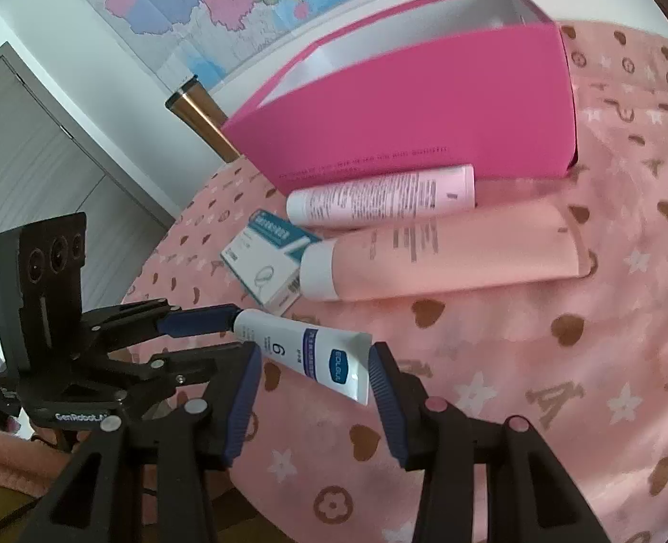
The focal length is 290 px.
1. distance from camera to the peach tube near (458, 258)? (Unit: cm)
13.6 cm or so.
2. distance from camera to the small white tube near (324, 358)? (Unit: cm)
12.9 cm or so.
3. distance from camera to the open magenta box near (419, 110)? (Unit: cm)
16.1 cm or so.
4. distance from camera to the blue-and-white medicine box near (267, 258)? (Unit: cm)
23.0 cm or so.
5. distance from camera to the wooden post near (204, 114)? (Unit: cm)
46.4 cm or so.
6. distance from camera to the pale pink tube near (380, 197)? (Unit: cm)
19.6 cm or so.
